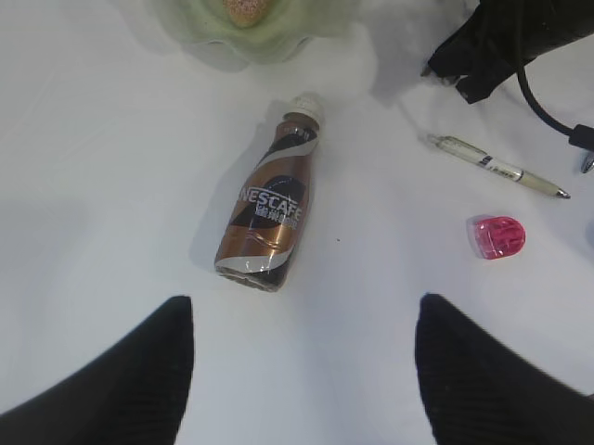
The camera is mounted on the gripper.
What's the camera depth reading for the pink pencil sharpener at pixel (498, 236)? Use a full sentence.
Relative to the camera, the pink pencil sharpener at pixel (498, 236) sits at a depth of 16.4 inches.
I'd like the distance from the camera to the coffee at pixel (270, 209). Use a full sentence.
The coffee at pixel (270, 209) lies at roughly 13.7 inches from the camera.
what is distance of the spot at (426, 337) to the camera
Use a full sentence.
The camera's distance to the spot at (426, 337) comes out to 4.4 inches.
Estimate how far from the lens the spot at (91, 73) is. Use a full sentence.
The spot at (91, 73) appears at a camera distance of 16.2 inches.
